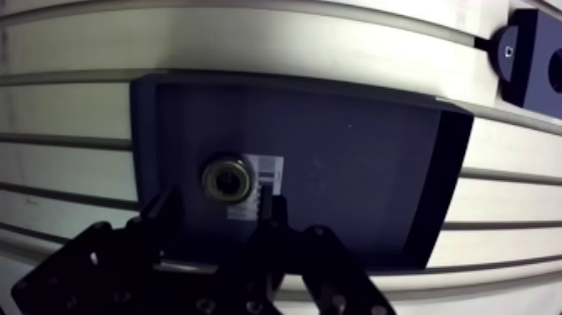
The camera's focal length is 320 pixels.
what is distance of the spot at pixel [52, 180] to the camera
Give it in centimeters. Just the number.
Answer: 22.2
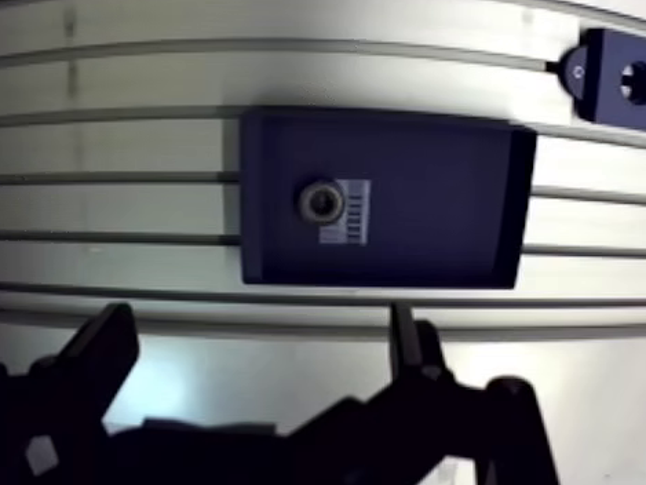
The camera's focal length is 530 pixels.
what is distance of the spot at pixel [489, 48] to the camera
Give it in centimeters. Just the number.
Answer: 35.7
